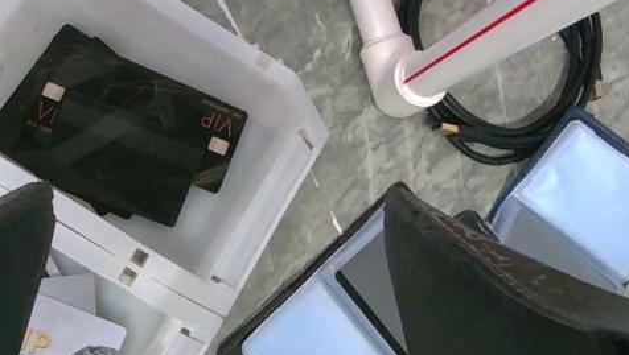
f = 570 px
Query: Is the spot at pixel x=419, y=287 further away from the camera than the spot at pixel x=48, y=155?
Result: no
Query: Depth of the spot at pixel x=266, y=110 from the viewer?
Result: Close to 327 mm.
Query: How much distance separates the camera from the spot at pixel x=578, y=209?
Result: The camera is 396 mm from the spot at pixel x=578, y=209.
